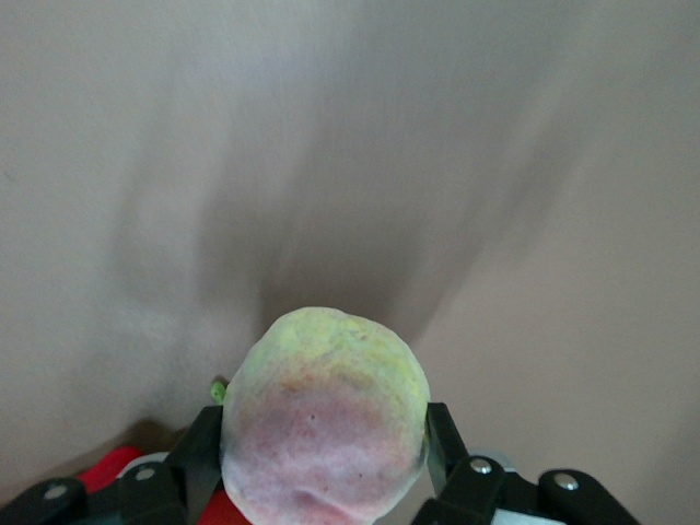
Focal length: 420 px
Prompt: What's the z-distance of point column 168, row 101 from the camera?
Response: 15.6 centimeters

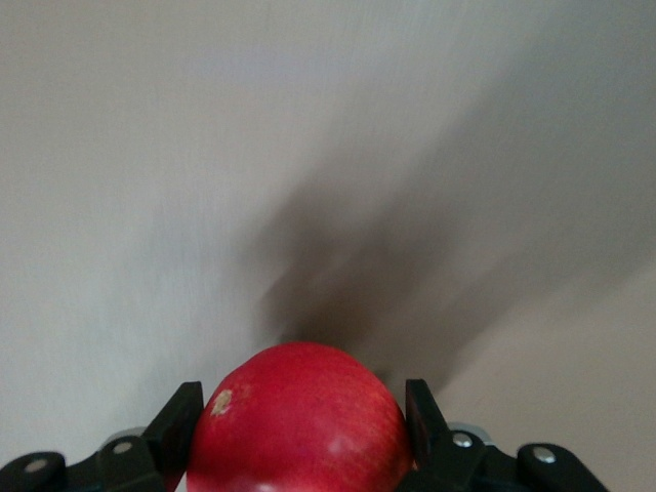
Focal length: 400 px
Prompt: What's the z-distance of the fruit near column 302, row 431 from the camera?
Response: 11.3 centimeters

